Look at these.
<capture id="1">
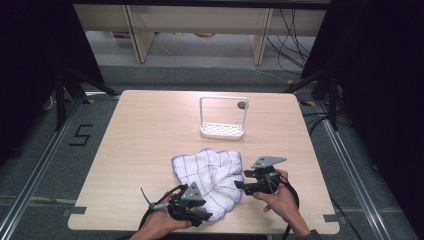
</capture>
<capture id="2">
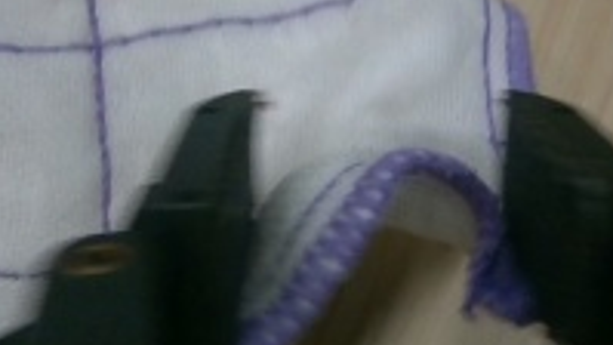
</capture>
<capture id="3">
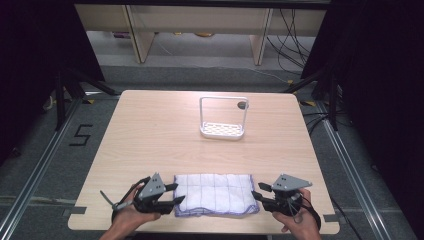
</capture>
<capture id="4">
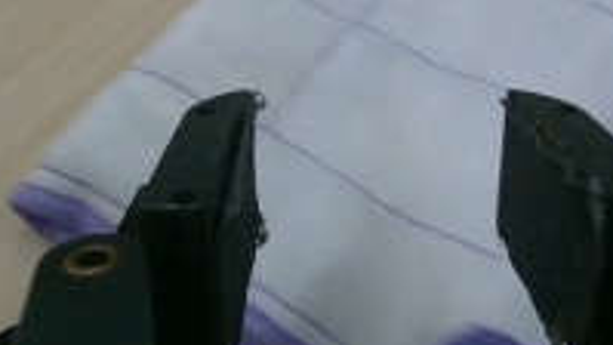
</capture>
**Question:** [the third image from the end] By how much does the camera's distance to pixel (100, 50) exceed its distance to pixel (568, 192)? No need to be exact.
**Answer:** 4 cm

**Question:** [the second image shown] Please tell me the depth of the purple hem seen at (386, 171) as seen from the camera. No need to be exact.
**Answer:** 8 cm

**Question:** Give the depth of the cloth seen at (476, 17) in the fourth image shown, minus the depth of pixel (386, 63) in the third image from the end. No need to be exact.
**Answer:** 9 cm

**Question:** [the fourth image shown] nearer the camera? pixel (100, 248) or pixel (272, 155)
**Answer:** pixel (100, 248)

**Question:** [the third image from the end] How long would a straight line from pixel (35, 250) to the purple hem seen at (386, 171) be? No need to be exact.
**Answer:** 6 cm

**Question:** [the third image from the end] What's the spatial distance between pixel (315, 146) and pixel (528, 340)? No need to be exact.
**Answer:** 5 cm

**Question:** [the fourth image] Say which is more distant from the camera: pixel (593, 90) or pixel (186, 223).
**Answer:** pixel (593, 90)

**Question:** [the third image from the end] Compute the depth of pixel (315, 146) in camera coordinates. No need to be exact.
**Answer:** 11 cm

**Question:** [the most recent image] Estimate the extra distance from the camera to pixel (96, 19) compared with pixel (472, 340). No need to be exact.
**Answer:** 5 cm

